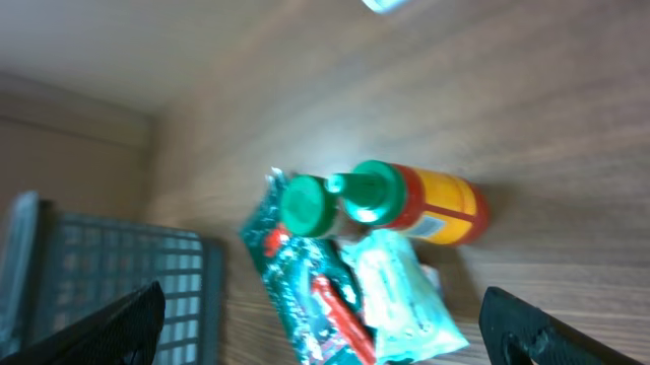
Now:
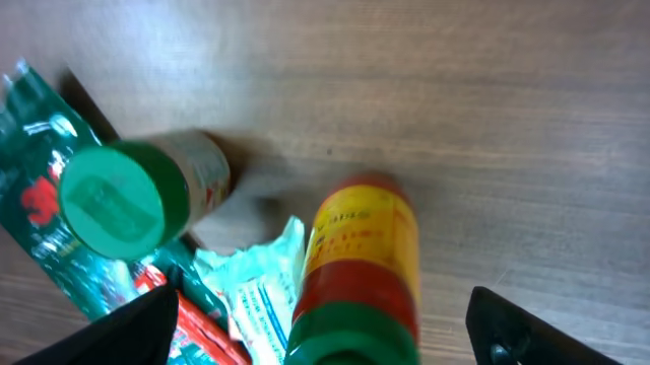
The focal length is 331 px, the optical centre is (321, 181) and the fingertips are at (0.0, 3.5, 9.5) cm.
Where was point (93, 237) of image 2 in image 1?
[290, 224]
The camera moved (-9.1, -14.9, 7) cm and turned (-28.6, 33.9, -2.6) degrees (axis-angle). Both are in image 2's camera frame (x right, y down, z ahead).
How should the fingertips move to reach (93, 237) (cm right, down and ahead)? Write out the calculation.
Same point in image 1: (290, 224)
Lens distortion: small
Corrected for the turn = (290, 224) rotated by (28.6, -33.9, 2.6) degrees = (34, 25)
Shift in y = 25 - 237 = -212 px
Pixels from centre = 25 - 181 = -156 px
Depth = (focal length * move down - pixels from centre * move ahead) / shift = (331 * (-14.9) - (-156) * 7) / (-212) = (-4931.9 - (-1092)) / (-212) = -3839.9 / (-212) = 18.1 cm
Right of the camera = (x - centre x) * depth / focal length = (93 - 321) * 18.1 / 331 = -12.5 cm
Down from the camera = (y - centre y) * depth / focal length = (237 - 181) * 18.1 / 331 = 3.1 cm
From the fingertips = (right, down, depth) - fingertips = (-12.5, 3.1, 18.1) - (0.0, 3.5, 9.5) = (-12.5, -0.4, 8.6) cm
Between the fingers? no
